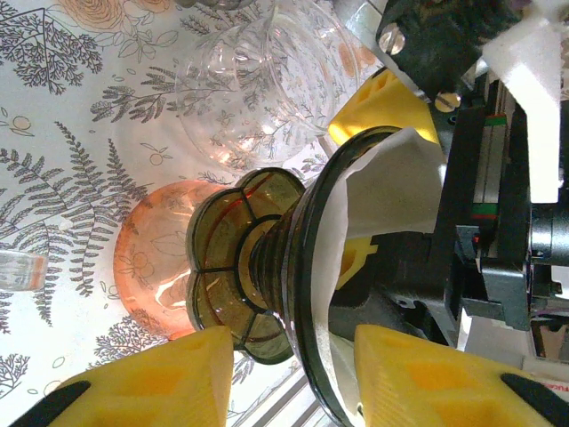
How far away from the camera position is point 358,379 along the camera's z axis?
0.296 ft

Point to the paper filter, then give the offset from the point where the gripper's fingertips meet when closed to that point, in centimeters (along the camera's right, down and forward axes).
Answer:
[399,169], offset (3.5, -4.9, 2.0)

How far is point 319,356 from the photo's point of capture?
0.091 m

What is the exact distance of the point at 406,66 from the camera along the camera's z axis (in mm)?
84

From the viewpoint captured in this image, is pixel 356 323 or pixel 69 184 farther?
pixel 69 184

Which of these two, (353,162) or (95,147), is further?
(95,147)

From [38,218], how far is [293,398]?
0.241 metres

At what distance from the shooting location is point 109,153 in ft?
0.697

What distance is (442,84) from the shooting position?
0.280ft

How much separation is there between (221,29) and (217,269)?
20.9 centimetres

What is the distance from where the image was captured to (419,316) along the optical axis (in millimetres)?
112

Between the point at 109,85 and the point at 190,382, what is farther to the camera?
the point at 109,85

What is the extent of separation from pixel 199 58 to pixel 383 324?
0.234m

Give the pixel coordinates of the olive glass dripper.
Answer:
(258, 267)

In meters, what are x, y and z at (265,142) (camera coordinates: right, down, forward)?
(-0.019, -0.061, 0.296)

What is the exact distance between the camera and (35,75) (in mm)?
189

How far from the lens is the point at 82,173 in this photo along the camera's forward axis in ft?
0.661

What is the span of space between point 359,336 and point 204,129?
21.0cm

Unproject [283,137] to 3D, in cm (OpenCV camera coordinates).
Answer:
(-0.4, -6.8, 31.0)
